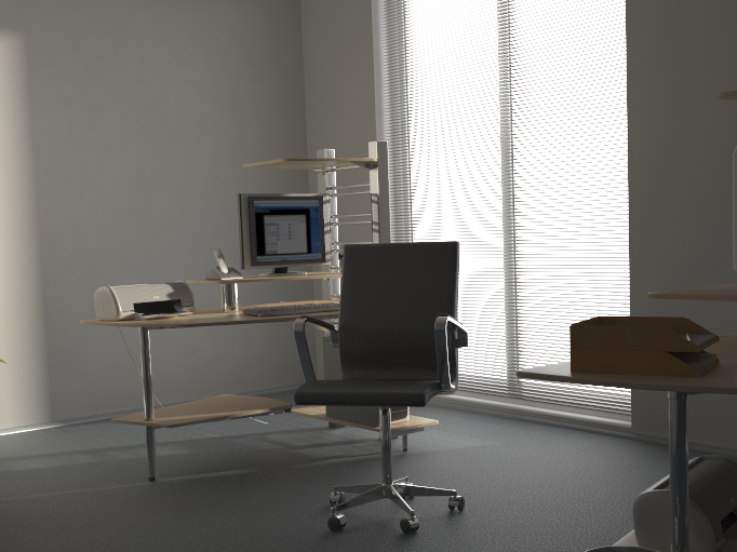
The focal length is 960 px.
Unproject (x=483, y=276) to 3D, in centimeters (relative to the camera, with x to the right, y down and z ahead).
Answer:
(71, 0, 587)

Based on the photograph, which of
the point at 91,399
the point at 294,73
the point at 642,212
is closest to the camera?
the point at 642,212

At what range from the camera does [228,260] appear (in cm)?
657

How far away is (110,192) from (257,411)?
2.21 metres

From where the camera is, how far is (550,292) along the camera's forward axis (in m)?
5.45

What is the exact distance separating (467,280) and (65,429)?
2553 mm

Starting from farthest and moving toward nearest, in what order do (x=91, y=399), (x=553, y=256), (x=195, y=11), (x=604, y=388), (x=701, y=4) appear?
1. (x=195, y=11)
2. (x=91, y=399)
3. (x=553, y=256)
4. (x=604, y=388)
5. (x=701, y=4)

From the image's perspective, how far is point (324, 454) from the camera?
4.77 meters

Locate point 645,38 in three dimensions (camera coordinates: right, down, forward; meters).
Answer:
(1.35, -1.15, 4.65)

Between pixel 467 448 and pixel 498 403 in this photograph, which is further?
pixel 498 403

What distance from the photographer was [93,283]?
6.00 m

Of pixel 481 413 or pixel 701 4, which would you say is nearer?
pixel 701 4

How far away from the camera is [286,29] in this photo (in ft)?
22.5

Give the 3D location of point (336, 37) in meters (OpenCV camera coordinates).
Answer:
(-0.21, -1.62, 6.61)

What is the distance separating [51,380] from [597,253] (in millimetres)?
3304

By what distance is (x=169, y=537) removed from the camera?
3.52 m

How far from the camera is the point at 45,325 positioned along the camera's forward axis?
5.82 metres

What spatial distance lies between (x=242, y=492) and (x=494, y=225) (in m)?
2.45

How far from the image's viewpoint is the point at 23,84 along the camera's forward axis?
226 inches

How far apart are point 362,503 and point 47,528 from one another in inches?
48.1

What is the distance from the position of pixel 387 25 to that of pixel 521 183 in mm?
1641

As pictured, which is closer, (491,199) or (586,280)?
(586,280)

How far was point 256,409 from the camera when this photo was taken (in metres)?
4.52
